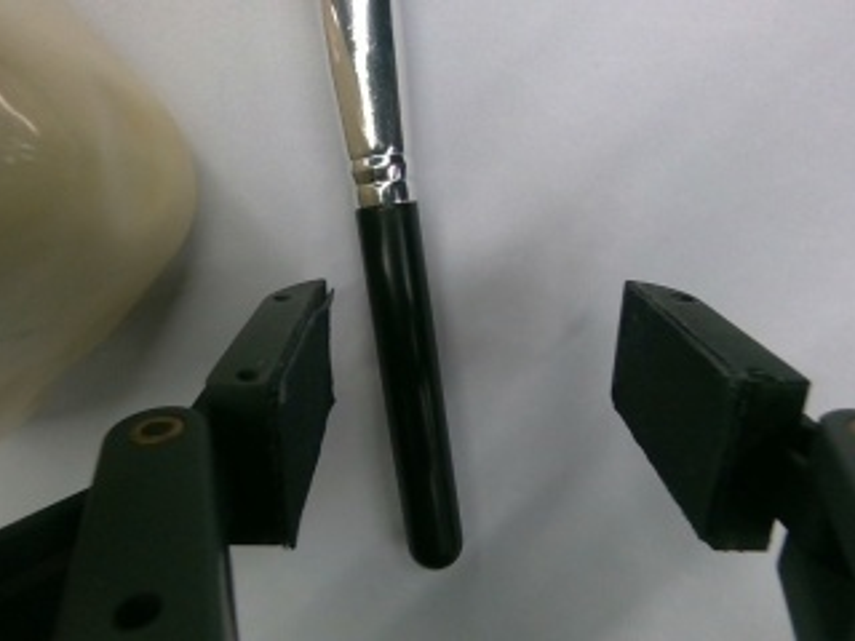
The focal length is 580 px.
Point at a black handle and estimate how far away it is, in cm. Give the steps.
Position in the image: (391, 249)
Opposite edges: (386, 207), (437, 567)
Size in pixels = sqrt((437 - 386)**2 + (567 - 207)**2) = 364 px
Real size ~ 7.3 cm
Distance from the camera = focal length * real size / size in pixels = 580 * 7.3 / 364 = 11.6 cm
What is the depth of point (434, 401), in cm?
11.4
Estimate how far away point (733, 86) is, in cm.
11.5
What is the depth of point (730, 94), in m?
0.12
